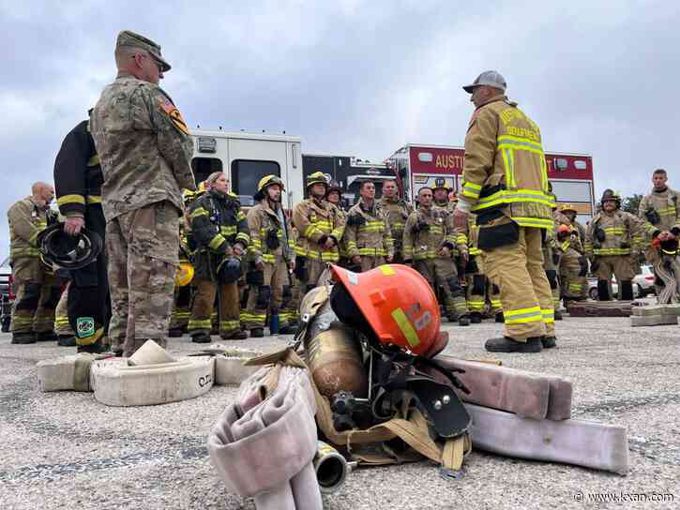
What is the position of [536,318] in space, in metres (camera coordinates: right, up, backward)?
(1.38, -0.44, -3.54)

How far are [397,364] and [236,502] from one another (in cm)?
67

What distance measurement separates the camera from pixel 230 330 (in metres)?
5.55

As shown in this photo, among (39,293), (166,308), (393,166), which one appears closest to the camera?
(166,308)

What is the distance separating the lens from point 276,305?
634 cm

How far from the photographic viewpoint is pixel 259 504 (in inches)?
41.1

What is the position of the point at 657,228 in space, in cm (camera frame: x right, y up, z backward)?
(514, 43, -814)

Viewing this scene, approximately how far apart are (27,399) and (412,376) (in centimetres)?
209

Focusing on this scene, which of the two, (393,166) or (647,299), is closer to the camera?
(393,166)

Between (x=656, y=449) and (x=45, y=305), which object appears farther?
(x=45, y=305)

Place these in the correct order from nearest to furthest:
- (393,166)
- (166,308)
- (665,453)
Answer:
(665,453)
(166,308)
(393,166)

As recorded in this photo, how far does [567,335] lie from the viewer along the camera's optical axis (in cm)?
487

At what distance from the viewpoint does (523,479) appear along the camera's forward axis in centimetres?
133

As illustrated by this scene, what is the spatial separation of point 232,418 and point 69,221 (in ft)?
9.29

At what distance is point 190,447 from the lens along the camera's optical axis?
1.69 metres

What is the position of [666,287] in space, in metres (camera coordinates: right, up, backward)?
(4.66, -0.46, -7.20)

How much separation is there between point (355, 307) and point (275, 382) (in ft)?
1.83

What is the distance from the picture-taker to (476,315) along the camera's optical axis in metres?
7.38

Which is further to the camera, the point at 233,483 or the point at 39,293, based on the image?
the point at 39,293

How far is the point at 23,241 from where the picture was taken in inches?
237

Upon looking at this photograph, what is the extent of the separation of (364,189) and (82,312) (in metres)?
4.48

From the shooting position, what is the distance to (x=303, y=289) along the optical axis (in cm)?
695

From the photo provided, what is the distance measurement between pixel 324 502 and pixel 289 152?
769 cm
